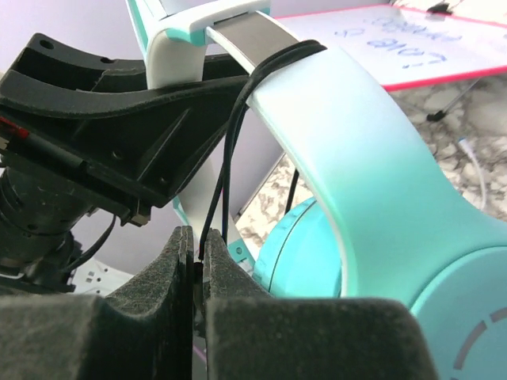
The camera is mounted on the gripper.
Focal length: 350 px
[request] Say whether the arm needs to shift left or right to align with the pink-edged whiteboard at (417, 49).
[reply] right
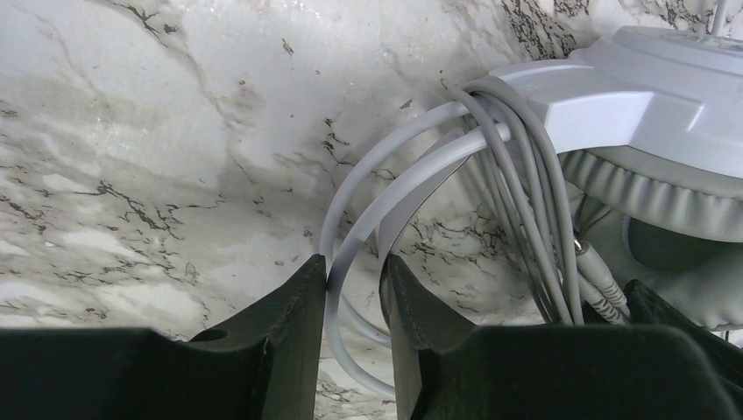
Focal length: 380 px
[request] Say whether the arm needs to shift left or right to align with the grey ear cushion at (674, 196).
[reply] right
